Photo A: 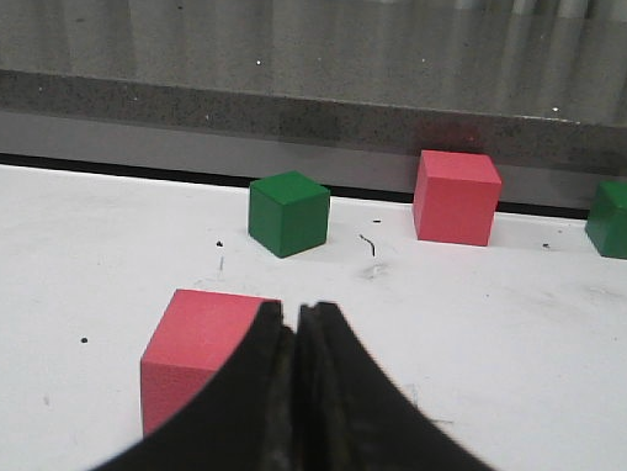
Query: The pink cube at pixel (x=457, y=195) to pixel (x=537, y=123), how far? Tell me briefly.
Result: Around 110 millimeters, point to point.
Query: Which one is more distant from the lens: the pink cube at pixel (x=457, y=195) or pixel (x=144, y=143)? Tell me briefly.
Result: Pixel (x=144, y=143) is further away.
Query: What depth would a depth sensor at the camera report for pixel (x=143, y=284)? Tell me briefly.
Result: Its depth is about 440 millimeters.
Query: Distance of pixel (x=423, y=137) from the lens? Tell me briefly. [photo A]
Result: Estimated at 554 millimeters.
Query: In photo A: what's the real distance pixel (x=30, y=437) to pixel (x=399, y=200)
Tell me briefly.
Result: I get 384 millimeters.
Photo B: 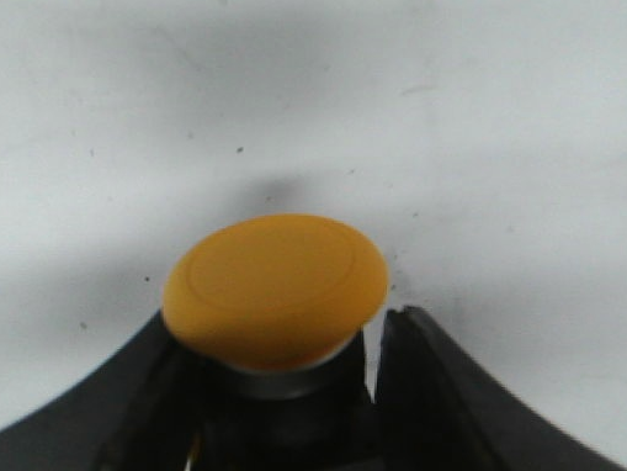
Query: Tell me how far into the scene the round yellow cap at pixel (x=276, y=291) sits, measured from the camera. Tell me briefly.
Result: Approximately 101 millimeters.
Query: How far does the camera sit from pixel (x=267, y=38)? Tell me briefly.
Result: Close to 161 millimeters.
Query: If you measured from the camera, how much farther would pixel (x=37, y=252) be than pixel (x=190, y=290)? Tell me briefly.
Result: Pixel (x=37, y=252) sits 65 millimeters further back.
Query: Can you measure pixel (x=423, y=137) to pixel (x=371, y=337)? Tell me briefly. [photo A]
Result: ~225 millimeters
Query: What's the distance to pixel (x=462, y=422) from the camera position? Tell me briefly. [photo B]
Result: Around 82 millimeters.
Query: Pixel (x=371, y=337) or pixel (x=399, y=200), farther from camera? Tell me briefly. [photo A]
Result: Pixel (x=399, y=200) is deeper.
